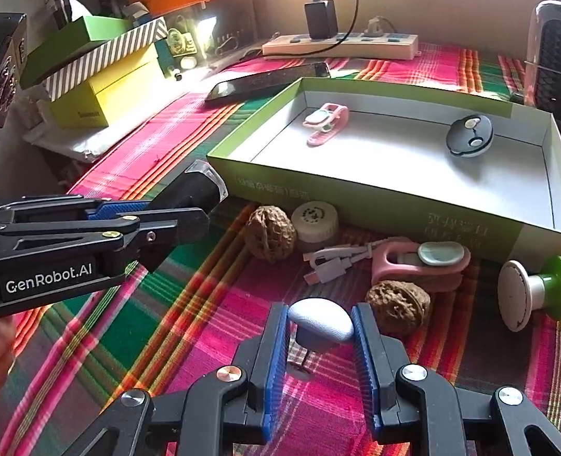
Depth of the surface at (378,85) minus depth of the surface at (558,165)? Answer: 10.0 centimeters behind.
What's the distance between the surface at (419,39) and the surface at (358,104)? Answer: About 34.5 centimeters, straight-line.
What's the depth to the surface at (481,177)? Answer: Estimated at 19.5 centimeters.
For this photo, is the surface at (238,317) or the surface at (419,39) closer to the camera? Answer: Going with the surface at (238,317).
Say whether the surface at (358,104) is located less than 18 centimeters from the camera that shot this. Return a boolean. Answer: False
